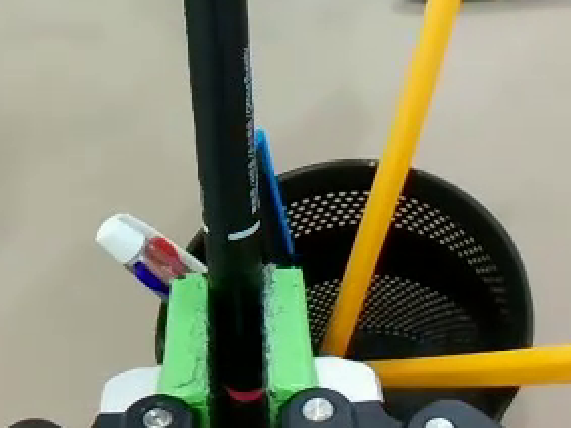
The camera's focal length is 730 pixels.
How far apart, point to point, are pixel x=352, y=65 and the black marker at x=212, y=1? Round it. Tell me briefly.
A string stretched from pixel x=352, y=65 to the black marker at x=212, y=1 would measure 23 cm.
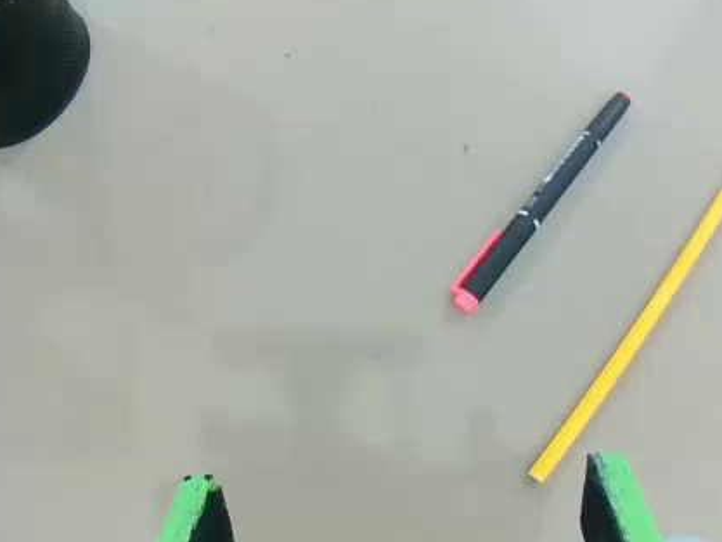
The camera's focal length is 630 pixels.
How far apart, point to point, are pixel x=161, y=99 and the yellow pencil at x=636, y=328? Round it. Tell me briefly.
A string stretched from pixel x=161, y=99 to the yellow pencil at x=636, y=328 would measure 23 cm.
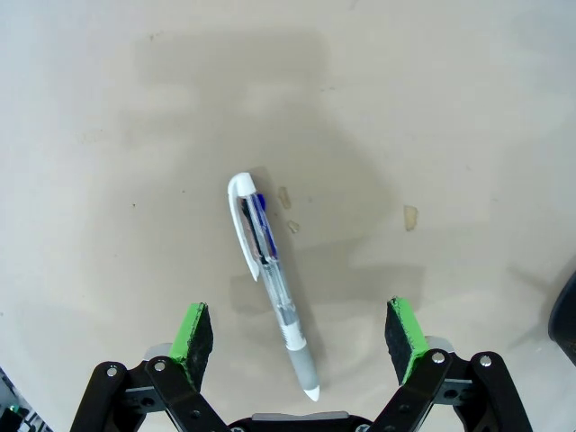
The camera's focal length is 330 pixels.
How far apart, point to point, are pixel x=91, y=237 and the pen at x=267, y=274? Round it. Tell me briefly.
A string stretched from pixel x=91, y=237 to the pen at x=267, y=274 would measure 9 cm.
